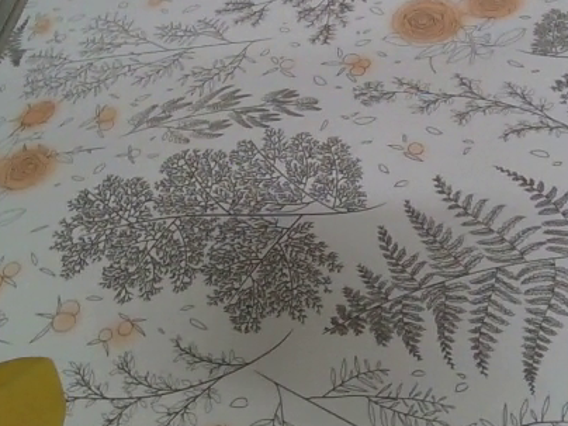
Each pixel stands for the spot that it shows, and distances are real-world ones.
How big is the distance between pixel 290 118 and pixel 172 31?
4.43 inches

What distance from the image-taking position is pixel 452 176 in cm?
25.6

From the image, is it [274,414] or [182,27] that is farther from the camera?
[182,27]

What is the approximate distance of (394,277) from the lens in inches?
9.34

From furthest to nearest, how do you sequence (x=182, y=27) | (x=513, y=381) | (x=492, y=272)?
(x=182, y=27)
(x=492, y=272)
(x=513, y=381)

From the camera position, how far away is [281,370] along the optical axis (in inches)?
8.96

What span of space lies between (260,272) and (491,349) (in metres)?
0.103

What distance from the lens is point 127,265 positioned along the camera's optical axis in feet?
0.876

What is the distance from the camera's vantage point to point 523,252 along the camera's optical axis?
231 millimetres

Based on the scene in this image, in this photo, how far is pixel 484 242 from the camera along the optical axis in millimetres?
237

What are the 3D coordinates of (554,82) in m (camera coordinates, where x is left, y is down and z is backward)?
(-0.141, -0.068, -0.271)

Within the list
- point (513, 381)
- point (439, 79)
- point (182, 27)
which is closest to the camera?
point (513, 381)

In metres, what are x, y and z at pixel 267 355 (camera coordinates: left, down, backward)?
(0.006, 0.058, -0.232)

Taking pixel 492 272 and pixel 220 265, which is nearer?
pixel 492 272

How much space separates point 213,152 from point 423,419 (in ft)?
0.541

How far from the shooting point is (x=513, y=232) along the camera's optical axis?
236mm

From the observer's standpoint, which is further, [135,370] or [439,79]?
[439,79]

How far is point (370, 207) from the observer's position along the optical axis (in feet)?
0.842

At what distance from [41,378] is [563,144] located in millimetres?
243

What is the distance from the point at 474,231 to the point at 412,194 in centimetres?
3.3

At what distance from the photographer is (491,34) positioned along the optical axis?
29.6 cm

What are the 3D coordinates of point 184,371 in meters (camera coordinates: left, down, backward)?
(0.041, 0.066, -0.236)

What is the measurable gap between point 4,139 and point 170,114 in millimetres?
100
